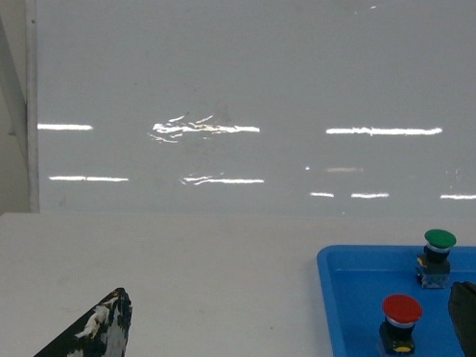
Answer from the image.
[INFO] fingertips → the red button @ column 403, row 309 (centimeters): 32.5
[INFO] the tray @ column 339, row 356 depth along approach from the fingertips (centimeters): 18.8
[INFO] hand lateral shift for the tray @ column 339, row 356 (centimeters; use signs: + is right): 7.3
